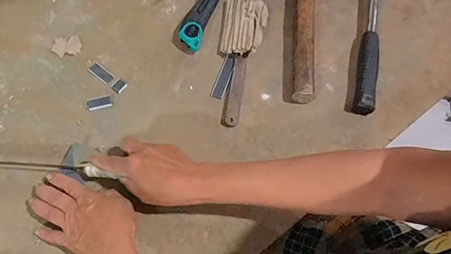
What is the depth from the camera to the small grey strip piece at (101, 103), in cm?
55.2
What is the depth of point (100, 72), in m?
0.57
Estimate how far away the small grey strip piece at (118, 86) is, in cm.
56.3
